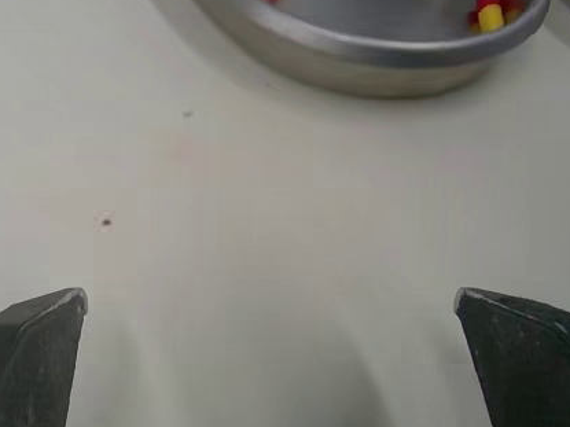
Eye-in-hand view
3D dist the spot at 291,179 to the spot at 96,225:
5 centimetres
estimated depth of the spot at 96,225:
13 centimetres
farther from viewpoint the spot at 287,0 vs the spot at 66,372:
the spot at 287,0
the spot at 287,305 camera distance:
13 centimetres
the spot at 128,334-the spot at 291,179 closer to camera:
the spot at 128,334
the spot at 431,120 camera distance:
17 centimetres
